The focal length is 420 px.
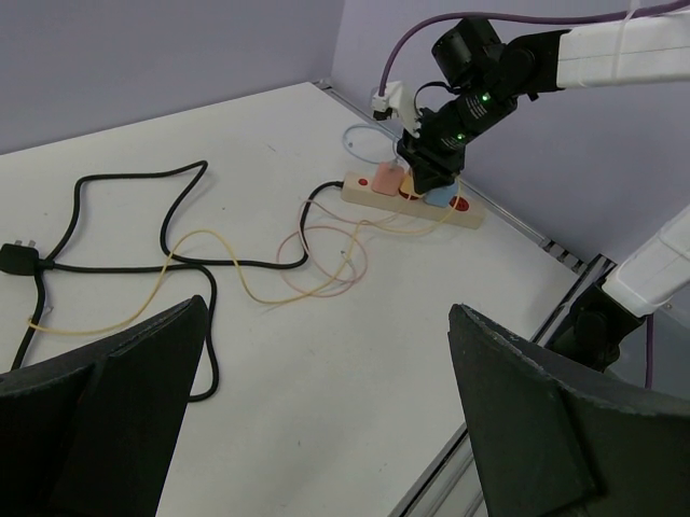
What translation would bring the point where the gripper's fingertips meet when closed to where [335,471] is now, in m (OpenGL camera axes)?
(-0.002, -0.195, -0.276)

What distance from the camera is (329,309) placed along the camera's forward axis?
1.825ft

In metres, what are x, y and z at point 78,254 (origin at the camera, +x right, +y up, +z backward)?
(-0.332, 0.008, -0.524)

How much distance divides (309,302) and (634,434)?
0.510 meters

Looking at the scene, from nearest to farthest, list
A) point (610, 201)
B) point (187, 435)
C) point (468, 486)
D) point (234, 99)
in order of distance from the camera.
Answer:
point (187, 435), point (468, 486), point (610, 201), point (234, 99)

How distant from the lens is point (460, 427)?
48.8 centimetres

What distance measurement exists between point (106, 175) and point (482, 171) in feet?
2.223

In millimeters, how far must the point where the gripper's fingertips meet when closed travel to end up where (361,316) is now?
417

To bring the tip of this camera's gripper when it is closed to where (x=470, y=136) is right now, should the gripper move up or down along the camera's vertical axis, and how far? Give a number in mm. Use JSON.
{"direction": "up", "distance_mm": 179}

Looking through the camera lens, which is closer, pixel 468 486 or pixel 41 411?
pixel 41 411

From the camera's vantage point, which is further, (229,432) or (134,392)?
(229,432)

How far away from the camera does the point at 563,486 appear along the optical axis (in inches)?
2.89

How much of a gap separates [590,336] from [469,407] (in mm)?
453

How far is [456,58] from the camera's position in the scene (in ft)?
1.626

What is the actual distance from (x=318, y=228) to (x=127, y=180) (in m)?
0.294

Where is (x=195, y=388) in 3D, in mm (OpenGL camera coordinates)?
(-158, -136, -448)

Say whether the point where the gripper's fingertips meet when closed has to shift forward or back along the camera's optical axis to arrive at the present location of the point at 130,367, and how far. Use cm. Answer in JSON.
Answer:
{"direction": "back", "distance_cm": 5.3}

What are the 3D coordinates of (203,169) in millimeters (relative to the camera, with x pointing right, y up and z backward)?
(-223, 146, -669)

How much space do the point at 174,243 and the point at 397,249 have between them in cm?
32.6

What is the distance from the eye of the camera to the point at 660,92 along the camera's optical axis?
0.604m

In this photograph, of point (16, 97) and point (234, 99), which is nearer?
point (16, 97)

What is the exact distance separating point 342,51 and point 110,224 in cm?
66.1

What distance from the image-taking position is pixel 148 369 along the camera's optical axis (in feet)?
0.344

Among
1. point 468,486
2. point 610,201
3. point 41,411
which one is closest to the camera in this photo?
point 41,411

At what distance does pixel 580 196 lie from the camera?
74.4 cm

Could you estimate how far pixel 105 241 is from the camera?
54.5cm

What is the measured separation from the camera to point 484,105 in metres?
0.502
